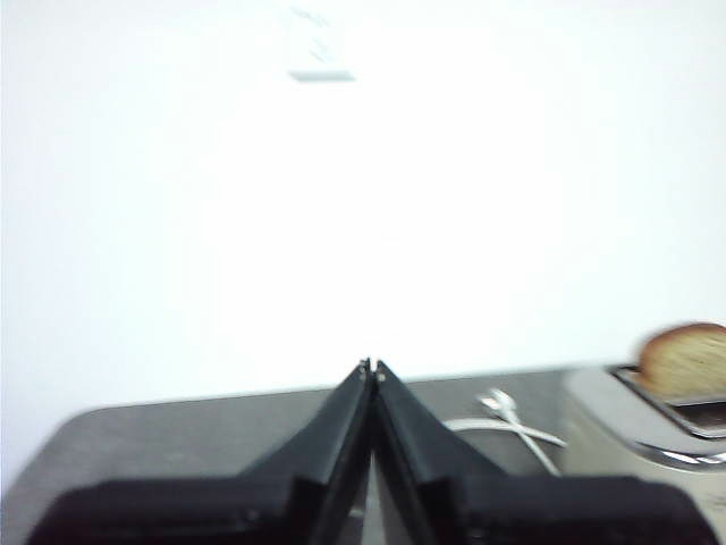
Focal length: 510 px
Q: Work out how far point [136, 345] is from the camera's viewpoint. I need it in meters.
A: 0.788
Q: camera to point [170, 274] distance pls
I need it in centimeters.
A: 76.7
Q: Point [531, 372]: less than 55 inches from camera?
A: yep
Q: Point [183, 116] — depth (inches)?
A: 28.0
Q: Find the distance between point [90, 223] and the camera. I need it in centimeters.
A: 73.1
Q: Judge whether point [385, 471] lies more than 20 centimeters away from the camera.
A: nope
